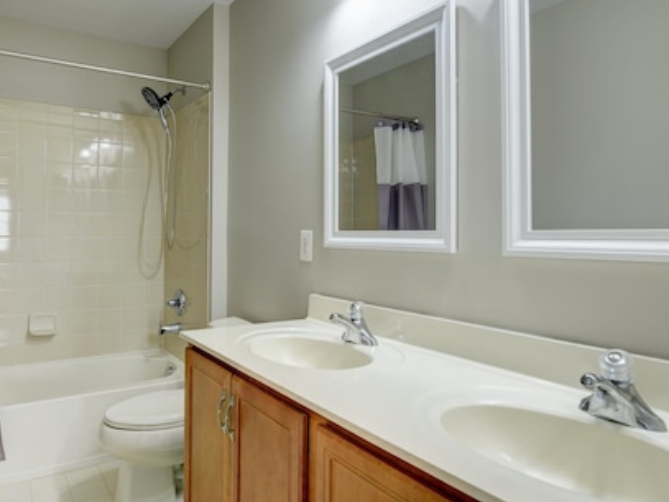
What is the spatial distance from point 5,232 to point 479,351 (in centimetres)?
263

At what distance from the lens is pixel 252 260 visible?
89.3 inches

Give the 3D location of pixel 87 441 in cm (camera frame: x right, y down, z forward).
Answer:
(-124, 95, 221)

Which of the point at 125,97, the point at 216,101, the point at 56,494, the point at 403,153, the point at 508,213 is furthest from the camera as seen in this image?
the point at 125,97

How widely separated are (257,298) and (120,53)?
1970 mm

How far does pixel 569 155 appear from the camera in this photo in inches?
45.1

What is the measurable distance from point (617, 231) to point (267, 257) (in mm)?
1427

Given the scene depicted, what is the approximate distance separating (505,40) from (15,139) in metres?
2.67

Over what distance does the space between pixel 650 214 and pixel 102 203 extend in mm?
2823

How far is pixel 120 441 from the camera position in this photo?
1760mm

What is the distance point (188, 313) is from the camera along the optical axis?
2.72m

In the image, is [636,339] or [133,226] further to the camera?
[133,226]

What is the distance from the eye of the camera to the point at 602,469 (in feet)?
3.01

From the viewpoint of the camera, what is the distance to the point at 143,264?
119 inches

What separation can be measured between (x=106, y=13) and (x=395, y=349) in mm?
2478

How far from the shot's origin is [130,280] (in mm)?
2958

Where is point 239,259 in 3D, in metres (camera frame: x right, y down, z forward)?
(-0.51, 0.04, 2.38)

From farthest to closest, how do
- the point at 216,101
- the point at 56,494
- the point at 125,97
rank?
1. the point at 125,97
2. the point at 216,101
3. the point at 56,494

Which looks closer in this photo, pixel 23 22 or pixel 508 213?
pixel 508 213

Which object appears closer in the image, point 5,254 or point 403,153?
point 403,153

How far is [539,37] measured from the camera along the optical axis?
46.4 inches

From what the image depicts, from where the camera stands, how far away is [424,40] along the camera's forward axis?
1.42 m

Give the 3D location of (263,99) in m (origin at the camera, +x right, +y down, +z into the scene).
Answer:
(-0.35, -0.73, 2.15)
